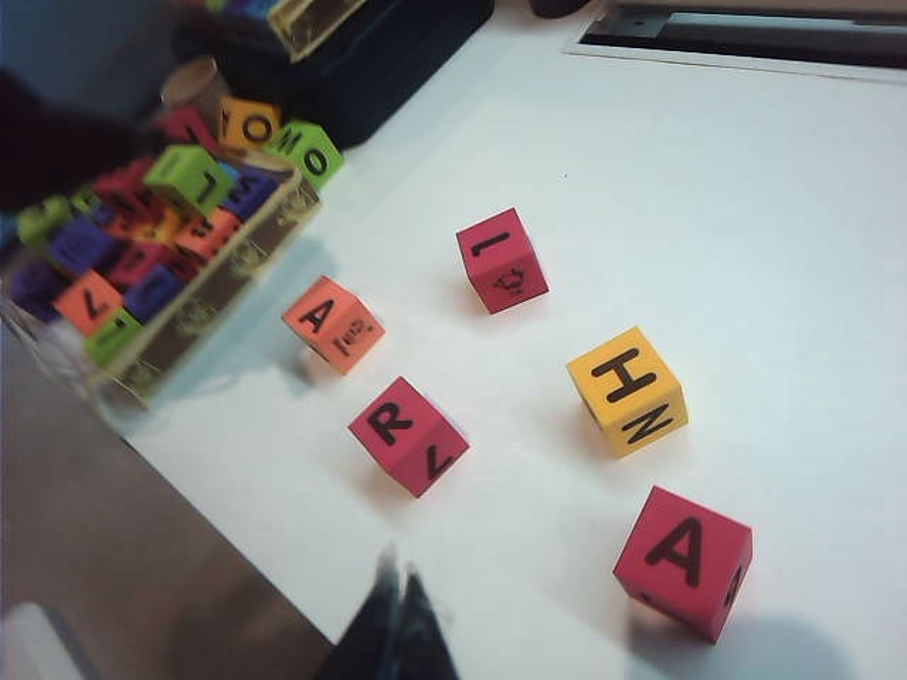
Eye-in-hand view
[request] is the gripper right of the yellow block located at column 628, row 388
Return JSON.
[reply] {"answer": false}
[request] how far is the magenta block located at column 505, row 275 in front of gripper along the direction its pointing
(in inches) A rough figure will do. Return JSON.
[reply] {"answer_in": 15}
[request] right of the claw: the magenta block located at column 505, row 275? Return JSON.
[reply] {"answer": true}
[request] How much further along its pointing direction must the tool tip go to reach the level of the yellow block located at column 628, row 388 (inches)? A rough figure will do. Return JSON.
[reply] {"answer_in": 10}
